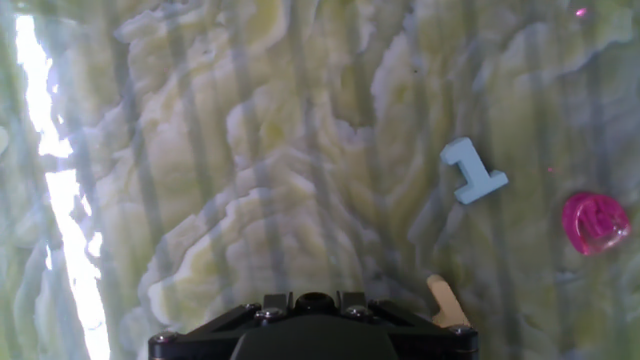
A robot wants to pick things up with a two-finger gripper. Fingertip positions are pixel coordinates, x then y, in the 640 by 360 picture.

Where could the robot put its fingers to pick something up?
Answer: [[464, 116], [468, 218]]

